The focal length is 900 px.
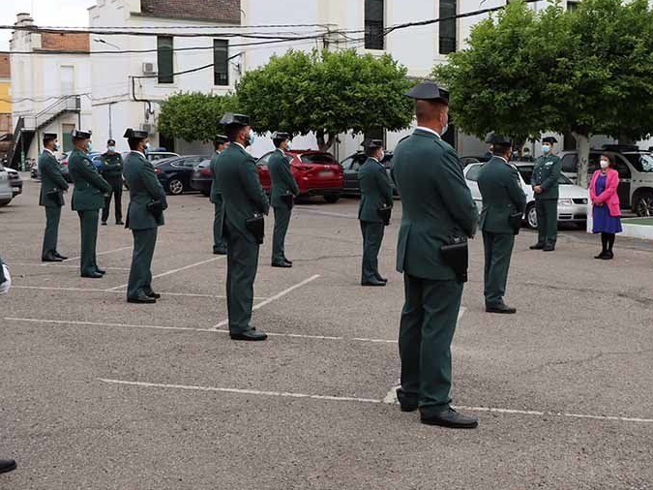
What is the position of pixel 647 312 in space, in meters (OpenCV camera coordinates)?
(3.59, 0.75, 9.95)

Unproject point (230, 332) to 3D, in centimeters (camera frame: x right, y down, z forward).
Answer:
(-91, 84, 858)

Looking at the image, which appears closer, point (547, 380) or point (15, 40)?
point (547, 380)

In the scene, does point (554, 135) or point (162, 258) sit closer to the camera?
point (162, 258)

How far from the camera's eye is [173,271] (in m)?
13.3

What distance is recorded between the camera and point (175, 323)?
9.34 meters

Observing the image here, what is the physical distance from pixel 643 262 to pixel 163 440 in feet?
35.3

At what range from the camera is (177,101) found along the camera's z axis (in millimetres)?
45551

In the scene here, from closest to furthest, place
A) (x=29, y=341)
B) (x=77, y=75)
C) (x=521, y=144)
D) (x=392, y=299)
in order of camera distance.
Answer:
1. (x=29, y=341)
2. (x=392, y=299)
3. (x=521, y=144)
4. (x=77, y=75)

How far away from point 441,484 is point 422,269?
1.51 metres

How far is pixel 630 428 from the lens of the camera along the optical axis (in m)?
5.73

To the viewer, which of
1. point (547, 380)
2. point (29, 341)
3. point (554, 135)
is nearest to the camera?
point (547, 380)

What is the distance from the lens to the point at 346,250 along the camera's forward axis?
52.3 feet

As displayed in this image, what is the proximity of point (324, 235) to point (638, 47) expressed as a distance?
871 cm

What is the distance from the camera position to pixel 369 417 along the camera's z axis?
19.7 feet

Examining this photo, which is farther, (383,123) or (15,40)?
(15,40)

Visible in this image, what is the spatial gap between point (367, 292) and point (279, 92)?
20.5m

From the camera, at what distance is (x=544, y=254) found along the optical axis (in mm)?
15479

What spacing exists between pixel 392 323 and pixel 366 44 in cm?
2945

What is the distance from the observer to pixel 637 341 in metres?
8.41

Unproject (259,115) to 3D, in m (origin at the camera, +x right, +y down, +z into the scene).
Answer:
(-2.33, -4.51, 31.50)

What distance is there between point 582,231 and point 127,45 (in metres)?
36.2

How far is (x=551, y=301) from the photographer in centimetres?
1068
